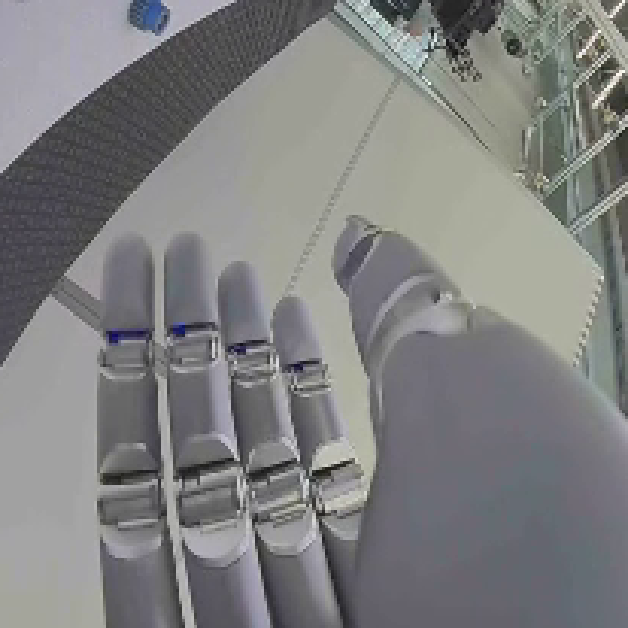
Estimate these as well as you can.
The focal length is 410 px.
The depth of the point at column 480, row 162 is 4.3 feet.
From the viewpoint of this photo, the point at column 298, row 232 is 4.8 feet away.
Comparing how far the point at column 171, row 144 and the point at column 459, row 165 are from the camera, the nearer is the point at column 171, row 144.
